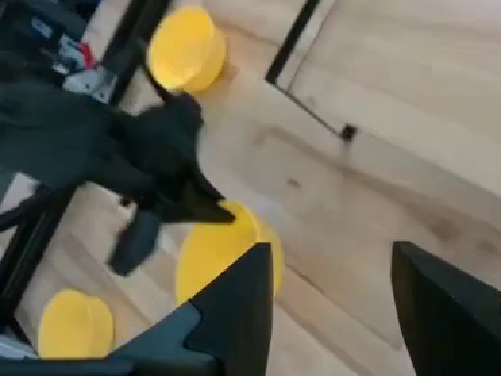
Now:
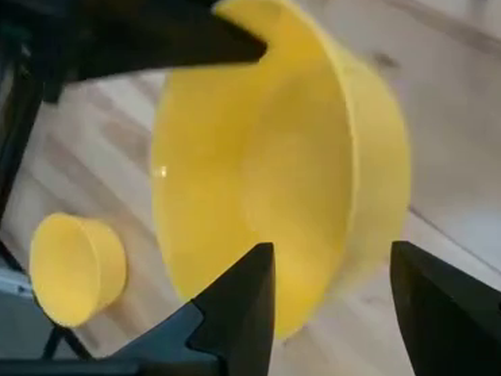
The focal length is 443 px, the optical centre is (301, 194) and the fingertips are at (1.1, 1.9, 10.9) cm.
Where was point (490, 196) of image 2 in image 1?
[352, 266]
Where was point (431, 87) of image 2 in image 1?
[320, 199]
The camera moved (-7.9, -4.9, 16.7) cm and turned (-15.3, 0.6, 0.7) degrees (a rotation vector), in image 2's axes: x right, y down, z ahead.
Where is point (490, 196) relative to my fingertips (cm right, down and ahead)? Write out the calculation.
In image 1: (352, 266)
Lens distortion: small
Without the rotation = (352, 266) rotated by (15.3, -0.6, -0.7) degrees = (347, 146)
Shift in x = 347 - 490 = -143 px
Pixels from centre = 347 - 301 = 46 px
Depth = (focal length * move right - pixels from centre * move ahead) / shift = (443 * (-7.9) - 46 * 16.7) / (-143) = (-3499.7 - 768.2) / (-143) = -4267.9 / (-143) = 29.8 cm
Right of the camera ~ 12.9 cm
Down from the camera ~ 0.2 cm
From the fingertips = (right, down, depth) - fingertips = (12.9, 0.2, 29.8) - (1.1, 1.9, 10.9) = (11.8, -1.7, 18.9) cm
Would the fingertips close on that exact spot? no
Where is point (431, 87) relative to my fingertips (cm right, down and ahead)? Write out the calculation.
In image 1: (320, 199)
Lens distortion: small
Without the rotation = (320, 199) rotated by (15.3, -0.6, -0.7) degrees = (315, 78)
Shift in x = 315 - 431 = -116 px
Pixels from centre = 315 - 301 = 14 px
Depth = (focal length * move right - pixels from centre * move ahead) / shift = (443 * (-7.9) - 14 * 16.7) / (-116) = (-3499.7 - 233.8) / (-116) = -3733.5 / (-116) = 32.2 cm
Right of the camera = (x - centre x) * depth / focal length = (431 - 301) * 32.2 / 443 = 9.4 cm
Down from the camera = (y - centre y) * depth / focal length = (87 - 194) * 32.2 / 443 = -7.8 cm
From the fingertips = (right, down, depth) - fingertips = (9.4, -7.8, 32.2) - (1.1, 1.9, 10.9) = (8.3, -9.7, 21.3) cm
Would the fingertips close on that exact spot? no
